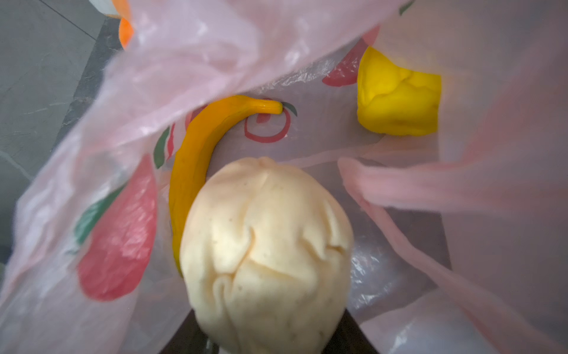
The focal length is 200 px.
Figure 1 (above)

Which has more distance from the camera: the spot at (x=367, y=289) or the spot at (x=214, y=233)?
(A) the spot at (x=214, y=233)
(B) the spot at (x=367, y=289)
B
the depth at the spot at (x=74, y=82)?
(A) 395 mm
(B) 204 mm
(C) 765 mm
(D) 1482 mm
A
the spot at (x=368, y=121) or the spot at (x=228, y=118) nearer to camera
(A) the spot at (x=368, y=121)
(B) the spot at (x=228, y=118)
A
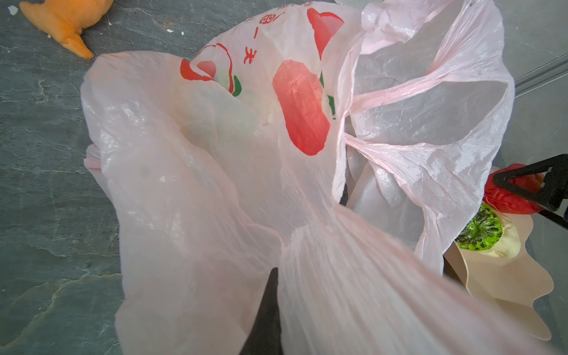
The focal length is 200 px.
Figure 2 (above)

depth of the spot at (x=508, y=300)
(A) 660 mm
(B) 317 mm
B
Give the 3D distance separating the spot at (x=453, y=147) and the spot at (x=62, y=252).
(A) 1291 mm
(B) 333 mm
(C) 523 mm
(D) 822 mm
B
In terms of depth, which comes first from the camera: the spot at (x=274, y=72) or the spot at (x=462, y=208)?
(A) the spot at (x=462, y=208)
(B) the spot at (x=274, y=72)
B
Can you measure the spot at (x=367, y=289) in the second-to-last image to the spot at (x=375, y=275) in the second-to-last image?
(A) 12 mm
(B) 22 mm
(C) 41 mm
A
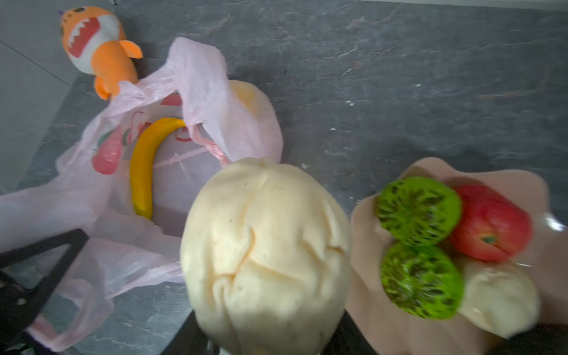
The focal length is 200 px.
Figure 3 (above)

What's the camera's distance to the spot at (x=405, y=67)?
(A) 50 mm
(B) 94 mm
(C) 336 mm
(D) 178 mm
C
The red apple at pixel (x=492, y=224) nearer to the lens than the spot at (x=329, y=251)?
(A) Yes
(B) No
B
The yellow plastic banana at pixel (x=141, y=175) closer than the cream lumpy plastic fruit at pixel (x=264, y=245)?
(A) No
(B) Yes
A
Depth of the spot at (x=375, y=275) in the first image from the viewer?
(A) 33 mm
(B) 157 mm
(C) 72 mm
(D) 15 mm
B
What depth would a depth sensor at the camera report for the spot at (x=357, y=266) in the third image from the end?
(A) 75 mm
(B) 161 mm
B
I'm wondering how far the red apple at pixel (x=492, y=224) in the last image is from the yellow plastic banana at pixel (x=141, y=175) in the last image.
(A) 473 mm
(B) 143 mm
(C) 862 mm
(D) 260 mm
A
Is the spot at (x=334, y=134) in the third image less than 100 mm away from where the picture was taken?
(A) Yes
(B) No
B
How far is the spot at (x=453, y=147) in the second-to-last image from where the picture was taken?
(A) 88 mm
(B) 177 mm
B
